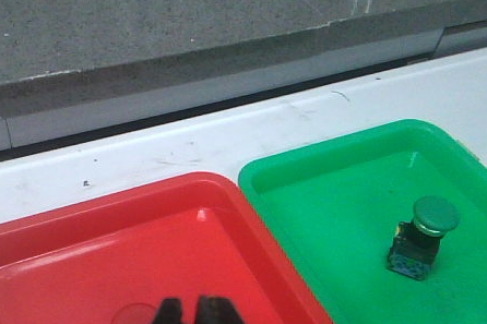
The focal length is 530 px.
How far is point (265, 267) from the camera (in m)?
0.469
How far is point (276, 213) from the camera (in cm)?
53.9
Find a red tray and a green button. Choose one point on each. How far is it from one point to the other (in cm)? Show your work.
Red tray: at (46, 279), depth ≈ 46.2 cm
Green button: at (436, 216), depth ≈ 44.4 cm
Difference across the image ≈ 33.2 cm
Depth difference = 46.2 − 44.4 = 1.8 cm
Total distance = √(difference across the image² + depth difference²) = √(33.2² + 1.8²) = 33.2 cm
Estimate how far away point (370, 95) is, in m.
0.685
